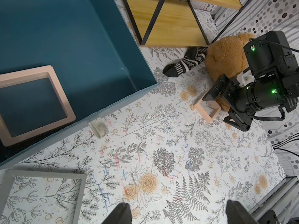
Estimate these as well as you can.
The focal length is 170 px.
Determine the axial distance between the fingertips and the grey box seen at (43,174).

About 0.144 m.

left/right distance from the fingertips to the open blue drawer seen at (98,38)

Left: 0.116 m.

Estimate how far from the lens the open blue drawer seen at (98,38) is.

About 0.255 m.

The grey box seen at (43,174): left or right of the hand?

Left.

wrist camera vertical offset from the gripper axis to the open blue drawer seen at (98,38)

Up: 0.065 m.

